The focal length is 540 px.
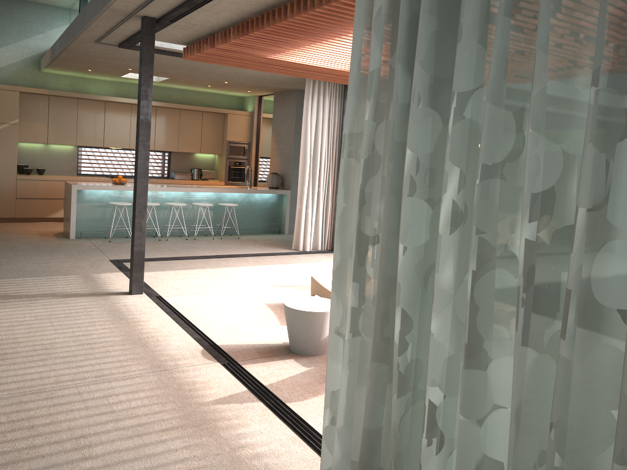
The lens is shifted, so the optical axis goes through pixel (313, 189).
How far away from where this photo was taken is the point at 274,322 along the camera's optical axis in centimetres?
524

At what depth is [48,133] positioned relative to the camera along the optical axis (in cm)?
1064

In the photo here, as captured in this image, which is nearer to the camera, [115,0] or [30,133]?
[115,0]

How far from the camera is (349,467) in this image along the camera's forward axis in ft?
6.97

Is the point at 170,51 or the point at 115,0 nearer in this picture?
the point at 115,0

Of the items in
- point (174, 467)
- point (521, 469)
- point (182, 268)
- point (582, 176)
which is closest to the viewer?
point (582, 176)

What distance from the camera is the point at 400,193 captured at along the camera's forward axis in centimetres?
194

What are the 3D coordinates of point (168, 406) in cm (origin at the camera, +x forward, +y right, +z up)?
(334, -90, -134)

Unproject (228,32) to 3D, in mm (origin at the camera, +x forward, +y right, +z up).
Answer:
(5756, -909, 1670)

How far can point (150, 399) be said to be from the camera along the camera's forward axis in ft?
11.2

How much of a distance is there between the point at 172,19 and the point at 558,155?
15.9ft

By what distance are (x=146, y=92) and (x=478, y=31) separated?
464 centimetres

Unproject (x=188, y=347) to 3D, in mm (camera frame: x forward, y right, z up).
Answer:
(4372, -1007, -1275)

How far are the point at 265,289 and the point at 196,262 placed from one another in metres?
1.72

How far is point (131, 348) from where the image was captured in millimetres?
4267

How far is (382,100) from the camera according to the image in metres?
2.12

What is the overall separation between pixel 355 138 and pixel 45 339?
11.4ft

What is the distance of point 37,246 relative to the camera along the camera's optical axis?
8.13 m

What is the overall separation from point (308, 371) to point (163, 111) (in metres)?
8.91

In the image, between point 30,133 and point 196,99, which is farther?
point 196,99

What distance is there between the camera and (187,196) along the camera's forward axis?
1007cm

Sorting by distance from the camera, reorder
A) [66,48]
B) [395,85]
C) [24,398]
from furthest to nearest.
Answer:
[66,48] → [24,398] → [395,85]

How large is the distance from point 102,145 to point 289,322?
821 centimetres
